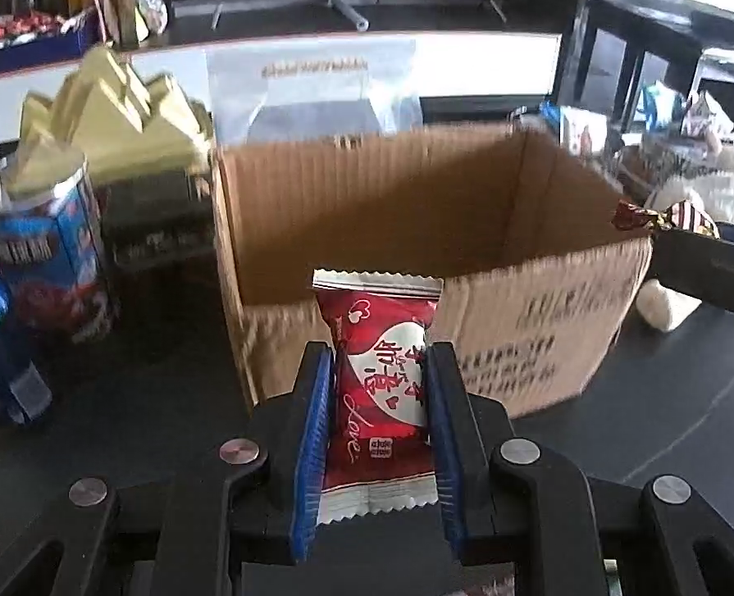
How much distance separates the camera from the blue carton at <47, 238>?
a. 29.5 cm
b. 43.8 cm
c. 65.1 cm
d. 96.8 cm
a
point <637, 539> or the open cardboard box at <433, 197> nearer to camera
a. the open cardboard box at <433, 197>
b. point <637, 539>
b
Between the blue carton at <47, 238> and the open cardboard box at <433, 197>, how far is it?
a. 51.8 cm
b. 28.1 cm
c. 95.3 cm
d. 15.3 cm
b
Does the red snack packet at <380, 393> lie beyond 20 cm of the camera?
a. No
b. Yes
a
